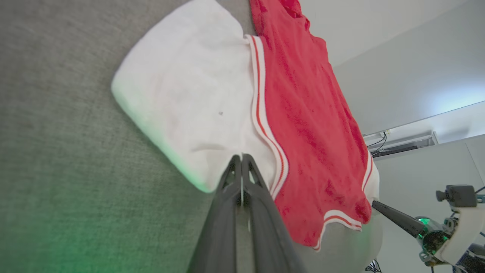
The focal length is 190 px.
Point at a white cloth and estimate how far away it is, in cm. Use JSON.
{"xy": [174, 83], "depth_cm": 10.8}
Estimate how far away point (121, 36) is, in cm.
9.9
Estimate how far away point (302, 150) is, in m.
0.19
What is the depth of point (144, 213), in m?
0.09
